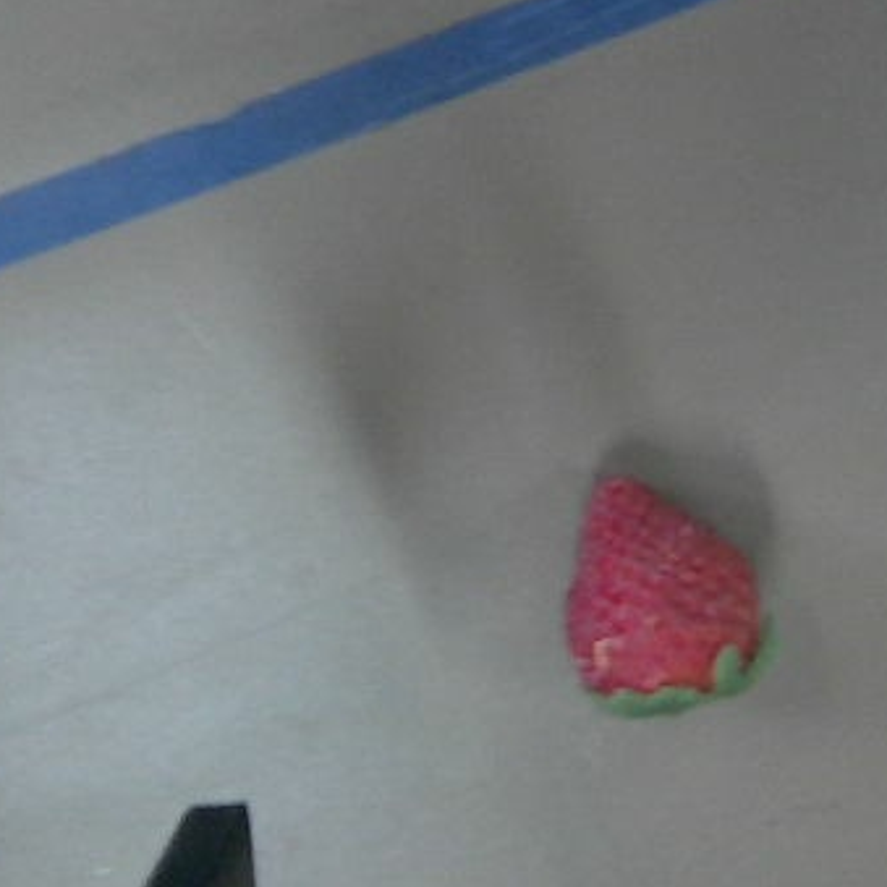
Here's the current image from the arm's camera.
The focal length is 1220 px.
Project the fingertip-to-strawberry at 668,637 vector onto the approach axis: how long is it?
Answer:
~0.6 inches.
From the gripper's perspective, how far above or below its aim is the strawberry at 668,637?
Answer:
0.8 inches up.
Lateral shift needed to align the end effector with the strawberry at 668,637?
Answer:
0.4 inches right.
